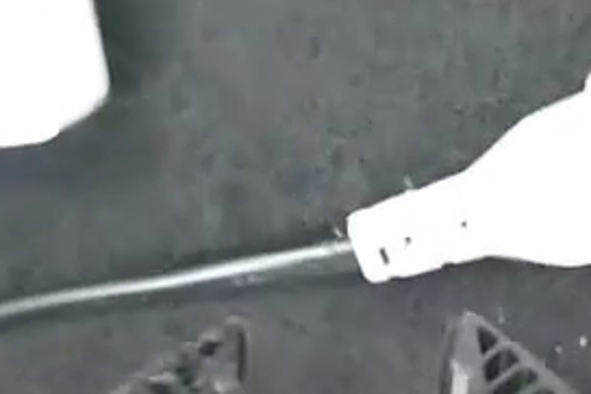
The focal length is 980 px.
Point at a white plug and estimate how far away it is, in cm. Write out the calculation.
Pixel: (566, 192)
Edges: (560, 101), (569, 266)
Size in the image = sqrt((569 - 560)^2 + (266 - 101)^2) = 165 px
Physical size: about 2.1 cm
Distance from the camera = focal length * physical size / size in the image = 980 * 2.1 / 165 = 12.5 cm
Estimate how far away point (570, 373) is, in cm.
13.8
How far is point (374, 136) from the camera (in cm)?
12.9
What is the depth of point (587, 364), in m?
0.14
